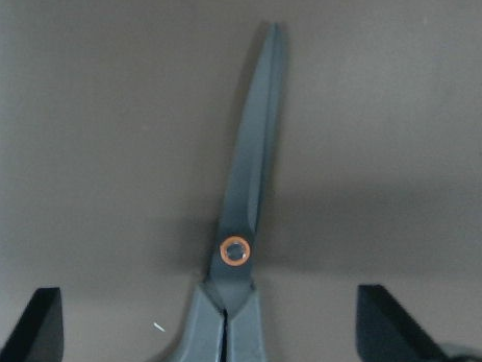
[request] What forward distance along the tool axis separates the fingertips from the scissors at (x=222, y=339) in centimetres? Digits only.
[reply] 1.5
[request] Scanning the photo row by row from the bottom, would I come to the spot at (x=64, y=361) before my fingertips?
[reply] yes
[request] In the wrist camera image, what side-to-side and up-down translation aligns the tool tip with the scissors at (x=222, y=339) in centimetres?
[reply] 0.7 to the right, 2.4 down
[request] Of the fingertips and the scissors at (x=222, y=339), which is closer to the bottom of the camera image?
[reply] the scissors at (x=222, y=339)
